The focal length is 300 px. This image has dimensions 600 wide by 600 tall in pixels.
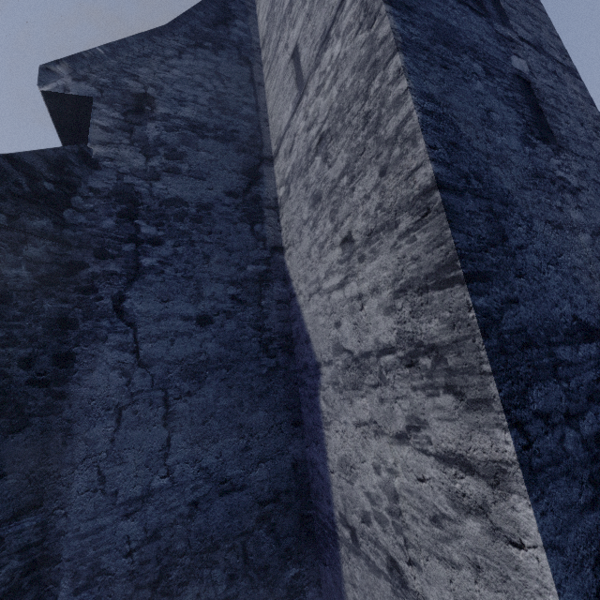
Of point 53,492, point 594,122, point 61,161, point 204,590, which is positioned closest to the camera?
point 53,492

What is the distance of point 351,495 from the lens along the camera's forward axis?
8.65ft

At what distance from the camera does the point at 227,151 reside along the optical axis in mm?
4430

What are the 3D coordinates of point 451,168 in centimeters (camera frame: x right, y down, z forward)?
(99, -86, 196)

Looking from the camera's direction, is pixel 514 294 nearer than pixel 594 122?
Yes

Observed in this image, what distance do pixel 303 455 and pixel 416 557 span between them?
1673mm

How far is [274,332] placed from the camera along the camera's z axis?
3.80m

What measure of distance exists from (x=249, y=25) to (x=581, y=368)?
7104 millimetres

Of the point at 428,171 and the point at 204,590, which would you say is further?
the point at 204,590

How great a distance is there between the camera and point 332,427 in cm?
295

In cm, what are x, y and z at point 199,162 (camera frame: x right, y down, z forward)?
(-140, -191, 418)

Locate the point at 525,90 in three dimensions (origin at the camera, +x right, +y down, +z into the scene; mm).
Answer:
(2212, -2056, 2943)

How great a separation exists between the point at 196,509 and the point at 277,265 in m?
2.87

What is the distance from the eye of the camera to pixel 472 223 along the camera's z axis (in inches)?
73.2

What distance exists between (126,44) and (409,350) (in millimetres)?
5623

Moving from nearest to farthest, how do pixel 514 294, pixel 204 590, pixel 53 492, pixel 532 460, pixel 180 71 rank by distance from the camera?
pixel 532 460
pixel 514 294
pixel 53 492
pixel 204 590
pixel 180 71

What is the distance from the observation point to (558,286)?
2.03 m

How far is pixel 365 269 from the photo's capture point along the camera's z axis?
2492mm

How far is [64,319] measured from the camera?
2.98 m

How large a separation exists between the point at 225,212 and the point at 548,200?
3.47 metres

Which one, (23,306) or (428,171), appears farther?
(23,306)

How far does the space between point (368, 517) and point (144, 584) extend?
2051 mm

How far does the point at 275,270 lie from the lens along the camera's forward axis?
4.09 m
